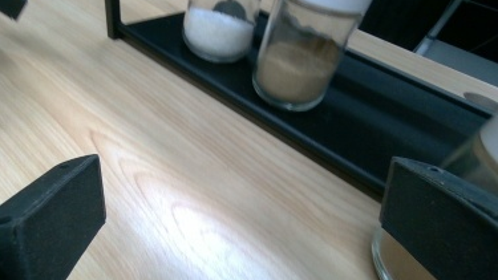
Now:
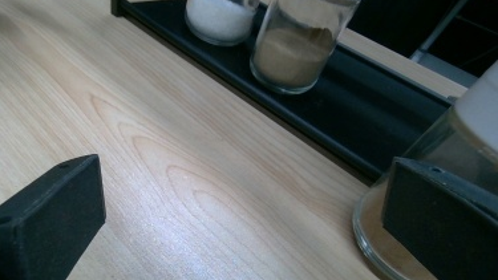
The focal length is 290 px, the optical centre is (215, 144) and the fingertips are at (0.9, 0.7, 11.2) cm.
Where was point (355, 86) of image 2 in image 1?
[364, 94]
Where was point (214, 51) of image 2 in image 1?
[214, 69]
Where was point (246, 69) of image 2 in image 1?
[249, 87]
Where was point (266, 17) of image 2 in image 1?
[266, 33]
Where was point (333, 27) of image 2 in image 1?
[339, 38]
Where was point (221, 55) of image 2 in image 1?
[222, 73]
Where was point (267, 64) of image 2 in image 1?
[270, 82]
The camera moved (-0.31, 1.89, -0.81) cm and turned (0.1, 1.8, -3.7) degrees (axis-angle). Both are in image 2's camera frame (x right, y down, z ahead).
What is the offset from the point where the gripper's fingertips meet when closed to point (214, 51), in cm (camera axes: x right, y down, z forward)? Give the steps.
Match in image 1: (214, 69)
Lens distortion: small
Without the rotation = (214, 69) rotated by (-0.1, -1.8, 3.7) degrees = (210, 69)
Parallax in y = 69 − 51 = 18 px
Pixels from centre = 69 − 144 = -75 px
Depth = (focal length × move down − pixels from centre × move ahead) ÷ parallax = (290 × 1.89 − (-75) × (-0.81)) ÷ 18 = (548.1 − 60.75) ÷ 18 = 487.35 ÷ 18 = 27.1 cm
Right of the camera = (x − centre x) × depth ÷ focal length = (214 − 215) × 27.1 ÷ 290 = -0.1 cm
Down from the camera = (y − centre y) × depth ÷ focal length = (51 − 144) × 27.1 ÷ 290 = -8.7 cm
Offset = (right, down, depth) − fingertips = (-0.1, -8.7, 27.1) − (0.9, 0.7, 11.2) = (-1.0, -9.4, 15.9) cm
Would closing now pinch that exact spot? no
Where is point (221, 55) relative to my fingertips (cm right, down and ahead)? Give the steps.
Match in image 1: (222, 73)
Lens distortion: small
Without the rotation = (222, 73) rotated by (-0.1, -1.8, 3.7) degrees = (217, 74)
Parallax in y = 74 − 55 = 19 px
Pixels from centre = 74 − 144 = -70 px
Depth = (focal length × move down − pixels from centre × move ahead) ÷ parallax = (290 × 1.89 − (-70) × (-0.81)) ÷ 19 = (548.1 − 56.7) ÷ 19 = 491.4 ÷ 19 = 25.9 cm
Right of the camera = (x − centre x) × depth ÷ focal length = (221 − 215) × 25.9 ÷ 290 = 0.5 cm
Down from the camera = (y − centre y) × depth ÷ focal length = (55 − 144) × 25.9 ÷ 290 = -7.9 cm
Offset = (right, down, depth) − fingertips = (0.5, -7.9, 25.9) − (0.9, 0.7, 11.2) = (-0.4, -8.6, 14.7) cm
Would closing now pinch that exact spot? no
